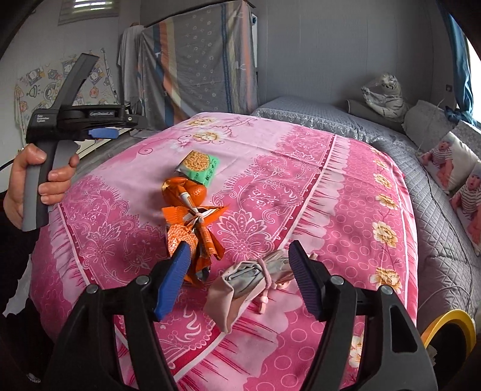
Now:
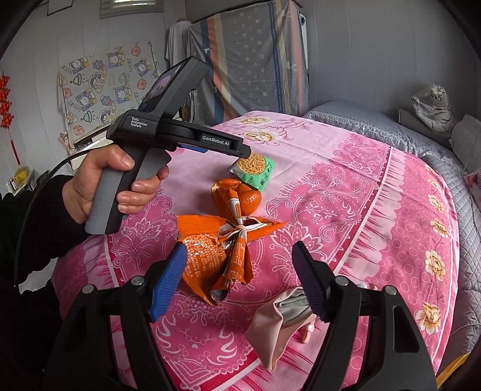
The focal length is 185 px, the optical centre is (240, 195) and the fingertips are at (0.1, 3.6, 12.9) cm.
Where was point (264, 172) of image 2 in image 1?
[208, 168]
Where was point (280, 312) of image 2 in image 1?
[230, 284]
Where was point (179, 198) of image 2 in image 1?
[134, 200]
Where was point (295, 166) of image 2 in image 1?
[238, 160]
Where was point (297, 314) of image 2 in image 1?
[245, 285]
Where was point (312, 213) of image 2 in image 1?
[255, 200]
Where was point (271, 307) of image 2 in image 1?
[221, 281]
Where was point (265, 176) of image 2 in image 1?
[210, 171]
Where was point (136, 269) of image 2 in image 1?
[104, 268]
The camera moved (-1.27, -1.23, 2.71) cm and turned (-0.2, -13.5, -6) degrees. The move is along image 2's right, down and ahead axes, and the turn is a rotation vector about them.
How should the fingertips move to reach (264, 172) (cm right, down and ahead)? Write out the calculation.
Match in image 1: (208, 168)
Lens distortion: small
Corrected for the turn = (208, 168) rotated by (0.2, 13.5, 6) degrees = (255, 167)
Parallax in x = 255 - 264 = -9 px, too small to triangulate
Depth by eye: about 29.5 cm
Right of the camera: about 3.9 cm
Down from the camera: about -3.8 cm
Offset = (right, down, depth) - fingertips = (3.9, -3.8, 29.5) - (0.1, 3.6, 12.9) = (3.8, -7.4, 16.6) cm
Between the fingers? no
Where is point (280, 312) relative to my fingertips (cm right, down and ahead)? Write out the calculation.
Match in image 1: (230, 284)
Lens distortion: too large to triangulate
Depth by eye: about 11.8 cm
Right of the camera: about 3.0 cm
Down from the camera: about 8.8 cm
Offset = (right, down, depth) - fingertips = (3.0, 8.8, 11.8) - (0.1, 3.6, 12.9) = (2.9, 5.2, -1.1) cm
Between the fingers? no
